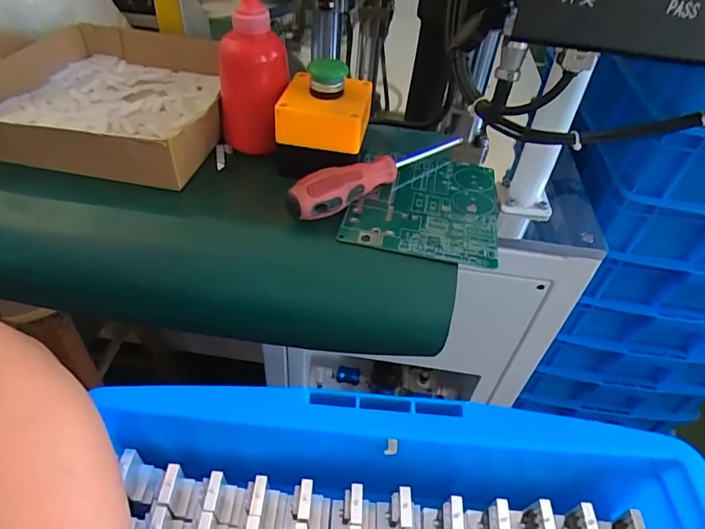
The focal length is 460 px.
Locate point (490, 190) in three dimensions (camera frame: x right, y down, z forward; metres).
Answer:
(0.123, -0.066, 0.417)

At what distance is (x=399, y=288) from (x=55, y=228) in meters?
0.28

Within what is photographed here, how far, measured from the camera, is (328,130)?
15.18 inches

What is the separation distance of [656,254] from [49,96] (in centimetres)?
84.9

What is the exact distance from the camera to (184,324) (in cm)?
39.6

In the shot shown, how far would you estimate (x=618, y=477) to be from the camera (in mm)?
330

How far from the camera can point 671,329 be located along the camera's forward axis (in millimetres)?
837

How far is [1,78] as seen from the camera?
0.50m

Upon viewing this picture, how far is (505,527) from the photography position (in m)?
0.31

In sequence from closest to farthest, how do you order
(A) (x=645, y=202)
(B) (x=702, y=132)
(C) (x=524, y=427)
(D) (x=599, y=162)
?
(C) (x=524, y=427) → (B) (x=702, y=132) → (A) (x=645, y=202) → (D) (x=599, y=162)

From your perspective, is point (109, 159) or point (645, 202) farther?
point (645, 202)

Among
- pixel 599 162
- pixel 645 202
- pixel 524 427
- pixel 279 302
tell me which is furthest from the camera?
pixel 599 162

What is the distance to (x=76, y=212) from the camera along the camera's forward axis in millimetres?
375

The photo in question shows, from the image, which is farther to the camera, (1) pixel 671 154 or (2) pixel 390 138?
(1) pixel 671 154

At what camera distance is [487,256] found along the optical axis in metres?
0.35

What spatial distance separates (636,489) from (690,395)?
0.82 meters

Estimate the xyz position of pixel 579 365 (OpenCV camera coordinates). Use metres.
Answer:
(0.460, 0.205, 0.947)

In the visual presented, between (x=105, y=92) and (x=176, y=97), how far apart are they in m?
0.09

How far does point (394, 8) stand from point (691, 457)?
1.18 metres

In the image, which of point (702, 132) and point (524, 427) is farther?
point (702, 132)

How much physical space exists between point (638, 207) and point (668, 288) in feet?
0.61

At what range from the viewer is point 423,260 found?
34.9 cm

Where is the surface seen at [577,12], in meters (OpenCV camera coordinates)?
(0.121, -0.135, 0.251)
